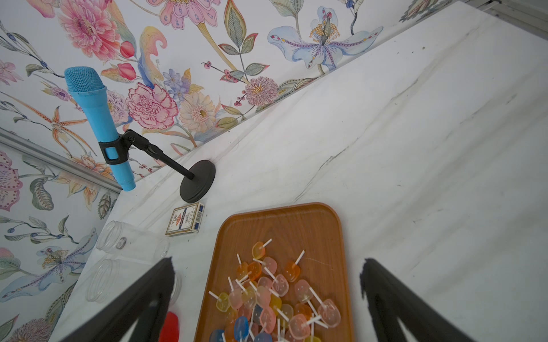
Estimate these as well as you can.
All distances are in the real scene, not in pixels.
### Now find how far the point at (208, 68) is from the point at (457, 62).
46.9 centimeters.

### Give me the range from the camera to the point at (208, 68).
46.1 centimeters.

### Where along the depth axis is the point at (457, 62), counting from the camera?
29.0 centimeters.

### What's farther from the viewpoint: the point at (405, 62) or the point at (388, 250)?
The point at (405, 62).

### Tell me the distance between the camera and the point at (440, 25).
34.2 centimeters.

